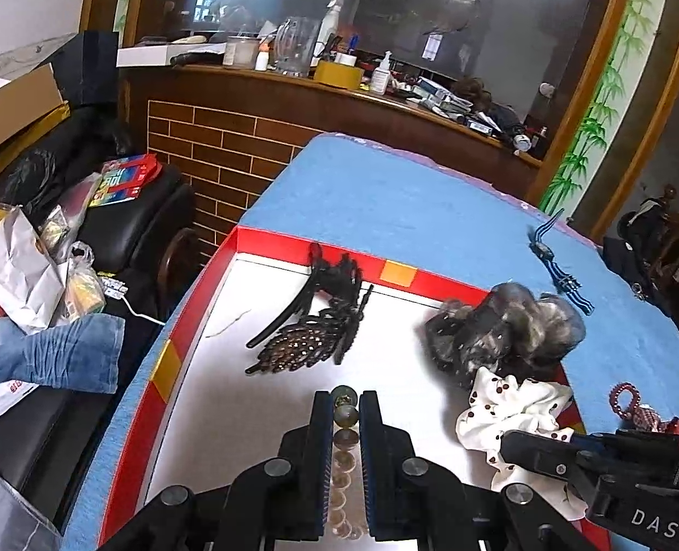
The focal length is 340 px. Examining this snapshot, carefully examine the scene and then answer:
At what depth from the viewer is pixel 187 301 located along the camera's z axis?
16.3 centimetres

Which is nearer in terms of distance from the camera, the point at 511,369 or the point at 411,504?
the point at 411,504

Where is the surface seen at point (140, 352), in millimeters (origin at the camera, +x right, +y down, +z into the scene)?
(-412, 147, 591)

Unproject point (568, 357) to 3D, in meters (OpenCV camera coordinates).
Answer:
(0.231, 0.076, 0.273)

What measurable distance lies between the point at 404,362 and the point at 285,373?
0.257 ft

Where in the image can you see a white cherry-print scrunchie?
(509, 409)

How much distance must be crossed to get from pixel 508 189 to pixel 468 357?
73.1cm

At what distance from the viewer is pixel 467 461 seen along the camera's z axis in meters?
0.16

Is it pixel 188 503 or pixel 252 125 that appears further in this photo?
pixel 252 125

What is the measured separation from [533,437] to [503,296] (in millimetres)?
81

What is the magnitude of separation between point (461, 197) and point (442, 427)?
0.42 meters

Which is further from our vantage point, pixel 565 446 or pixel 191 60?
pixel 191 60

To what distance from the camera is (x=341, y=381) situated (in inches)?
7.24

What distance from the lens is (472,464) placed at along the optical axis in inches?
6.33

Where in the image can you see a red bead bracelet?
(624, 401)

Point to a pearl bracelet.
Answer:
(345, 458)

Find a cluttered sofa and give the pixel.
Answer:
(50,256)

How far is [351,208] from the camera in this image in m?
0.37

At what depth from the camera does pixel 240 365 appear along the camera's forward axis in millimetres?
175

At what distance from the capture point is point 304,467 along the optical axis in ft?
0.25

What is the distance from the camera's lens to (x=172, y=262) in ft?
2.76

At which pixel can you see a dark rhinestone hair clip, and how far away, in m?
(306, 332), 0.168 m

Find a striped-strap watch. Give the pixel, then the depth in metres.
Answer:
(558, 272), 0.397 metres
